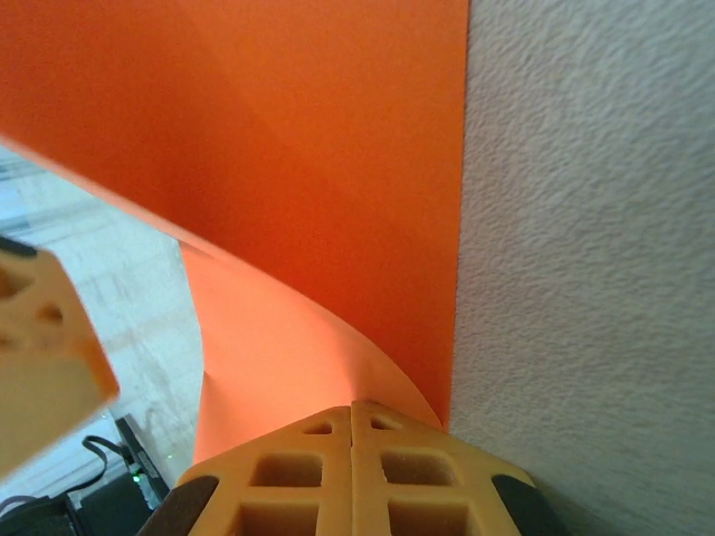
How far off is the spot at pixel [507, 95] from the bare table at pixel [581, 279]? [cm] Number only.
2.0
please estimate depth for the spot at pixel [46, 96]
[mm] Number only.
79
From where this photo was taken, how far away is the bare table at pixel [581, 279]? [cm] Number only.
4.4
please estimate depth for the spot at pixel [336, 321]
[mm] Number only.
80
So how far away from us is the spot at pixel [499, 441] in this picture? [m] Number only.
0.062
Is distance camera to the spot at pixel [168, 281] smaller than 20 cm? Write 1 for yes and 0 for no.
1
